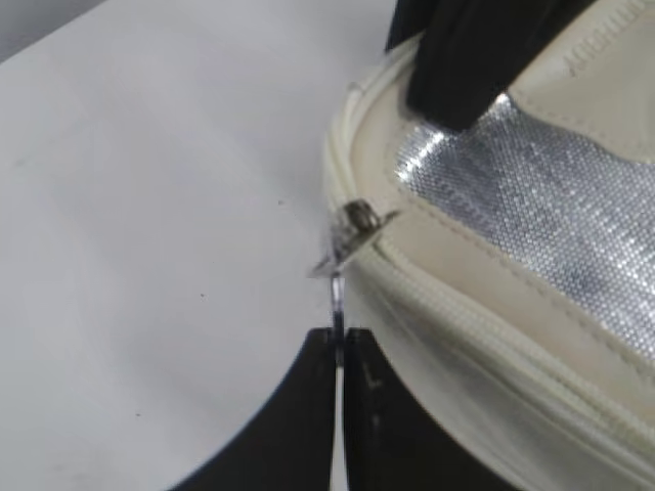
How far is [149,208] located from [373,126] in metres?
0.162

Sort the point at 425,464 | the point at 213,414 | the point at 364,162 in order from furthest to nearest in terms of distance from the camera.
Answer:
1. the point at 213,414
2. the point at 364,162
3. the point at 425,464

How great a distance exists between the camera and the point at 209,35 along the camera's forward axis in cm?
31.7

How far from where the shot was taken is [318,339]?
0.110 metres

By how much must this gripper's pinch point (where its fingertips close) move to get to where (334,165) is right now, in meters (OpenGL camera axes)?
(-0.001, 0.051, -0.005)

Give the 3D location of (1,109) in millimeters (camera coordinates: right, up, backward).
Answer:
(-191, 70, -297)

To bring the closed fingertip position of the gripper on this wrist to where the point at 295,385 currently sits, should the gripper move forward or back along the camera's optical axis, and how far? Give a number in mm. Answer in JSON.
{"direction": "back", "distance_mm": 30}

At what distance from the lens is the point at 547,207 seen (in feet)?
0.426

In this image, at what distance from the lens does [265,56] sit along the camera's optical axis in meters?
0.305

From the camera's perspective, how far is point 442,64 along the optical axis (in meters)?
0.128

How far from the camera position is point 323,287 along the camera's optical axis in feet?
0.755

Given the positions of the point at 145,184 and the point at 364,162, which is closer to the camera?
the point at 364,162

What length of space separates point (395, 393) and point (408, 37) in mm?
93

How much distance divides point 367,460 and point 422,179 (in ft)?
0.276

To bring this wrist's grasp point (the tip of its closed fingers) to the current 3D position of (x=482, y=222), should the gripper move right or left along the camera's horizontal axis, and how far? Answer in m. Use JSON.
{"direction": "right", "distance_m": 0.037}

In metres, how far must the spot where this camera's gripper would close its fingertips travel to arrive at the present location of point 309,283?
0.113

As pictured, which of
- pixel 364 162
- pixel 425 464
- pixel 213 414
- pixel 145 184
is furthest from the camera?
pixel 145 184

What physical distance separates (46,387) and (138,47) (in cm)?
20.6

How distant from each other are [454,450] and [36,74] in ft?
1.093

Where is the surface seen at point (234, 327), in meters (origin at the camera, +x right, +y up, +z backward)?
(-0.041, -0.044, -0.224)

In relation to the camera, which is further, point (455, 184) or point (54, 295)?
point (54, 295)

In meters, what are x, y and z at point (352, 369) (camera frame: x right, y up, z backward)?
(0.005, -0.027, -0.097)

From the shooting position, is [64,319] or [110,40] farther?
[110,40]

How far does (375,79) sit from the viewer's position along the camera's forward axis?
0.134m

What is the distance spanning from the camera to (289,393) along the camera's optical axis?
8.7 centimetres

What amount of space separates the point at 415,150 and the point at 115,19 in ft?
0.901

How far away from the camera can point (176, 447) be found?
201 mm
